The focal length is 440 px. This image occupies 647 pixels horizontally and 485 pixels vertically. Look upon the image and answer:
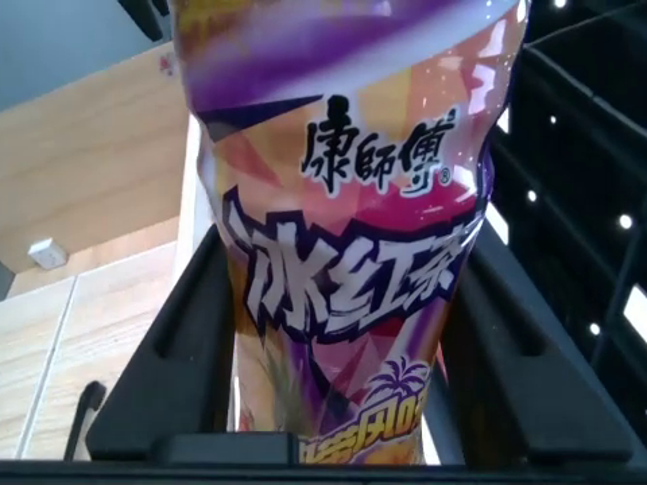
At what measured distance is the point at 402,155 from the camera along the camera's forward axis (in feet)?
0.227

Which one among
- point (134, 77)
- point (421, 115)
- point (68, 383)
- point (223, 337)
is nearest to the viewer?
point (421, 115)

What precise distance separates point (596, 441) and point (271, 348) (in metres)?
0.058

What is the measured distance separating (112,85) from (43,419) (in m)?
0.922

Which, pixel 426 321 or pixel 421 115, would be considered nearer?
pixel 421 115

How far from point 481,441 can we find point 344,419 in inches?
1.16

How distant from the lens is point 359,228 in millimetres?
74

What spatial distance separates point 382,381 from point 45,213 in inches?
55.89

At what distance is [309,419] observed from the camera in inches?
3.78

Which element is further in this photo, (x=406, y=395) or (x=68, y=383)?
(x=68, y=383)

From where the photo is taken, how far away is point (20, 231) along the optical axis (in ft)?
4.113

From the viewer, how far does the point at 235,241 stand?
3.22 inches

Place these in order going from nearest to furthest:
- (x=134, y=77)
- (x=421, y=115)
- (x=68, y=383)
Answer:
(x=421, y=115)
(x=68, y=383)
(x=134, y=77)

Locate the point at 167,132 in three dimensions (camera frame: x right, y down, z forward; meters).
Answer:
(-0.424, -0.297, 1.165)

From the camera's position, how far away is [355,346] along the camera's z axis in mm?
89

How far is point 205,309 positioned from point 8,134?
1.294m

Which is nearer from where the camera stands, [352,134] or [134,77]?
[352,134]

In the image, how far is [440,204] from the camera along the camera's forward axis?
0.075 metres

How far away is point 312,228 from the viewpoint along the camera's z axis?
74 millimetres

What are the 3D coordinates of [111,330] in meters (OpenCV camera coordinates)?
(-0.197, 0.082, 0.394)

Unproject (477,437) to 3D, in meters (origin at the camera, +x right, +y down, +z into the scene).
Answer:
(0.029, 0.037, 0.084)

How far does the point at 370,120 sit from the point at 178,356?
0.171 ft

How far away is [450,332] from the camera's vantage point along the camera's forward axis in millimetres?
100
